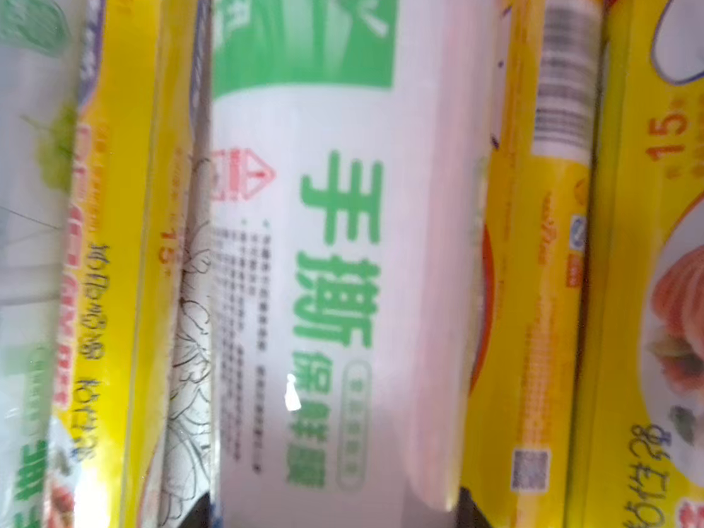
true distance the surface at (563, 45) to the surface at (69, 420): 7 inches.
the surface at (563, 45) distance to camera: 5 inches.
the surface at (638, 349) z distance from camera: 4 inches.
the surface at (69, 420) z-depth: 5 inches.
point-to-point distance the surface at (638, 349)–the surface at (253, 328): 4 inches.
the surface at (544, 386) distance from viewpoint: 5 inches.
